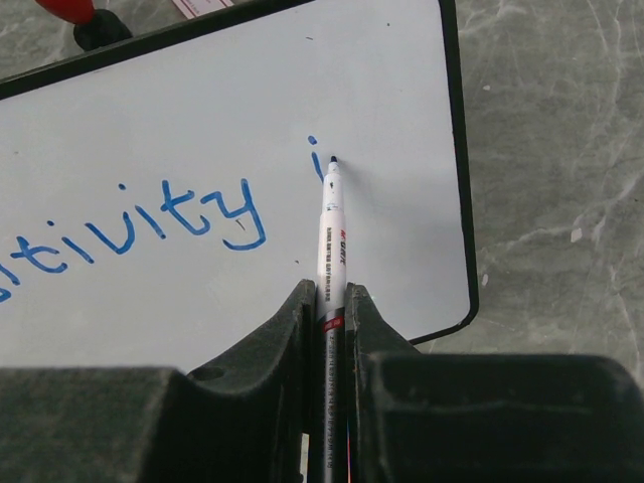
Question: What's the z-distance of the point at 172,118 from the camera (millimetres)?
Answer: I'd estimate 170 mm.

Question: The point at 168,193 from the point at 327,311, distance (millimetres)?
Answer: About 97 mm, straight-line.

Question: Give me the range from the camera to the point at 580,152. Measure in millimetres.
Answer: The point at 580,152 sits about 317 mm away.

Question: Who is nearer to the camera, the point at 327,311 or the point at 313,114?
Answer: The point at 327,311, by the look of it.

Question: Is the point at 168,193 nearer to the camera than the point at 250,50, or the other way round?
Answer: The point at 250,50 is closer to the camera.

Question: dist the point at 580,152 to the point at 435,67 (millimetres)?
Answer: It's about 212 mm.

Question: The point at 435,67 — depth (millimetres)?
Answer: 169 mm, roughly.

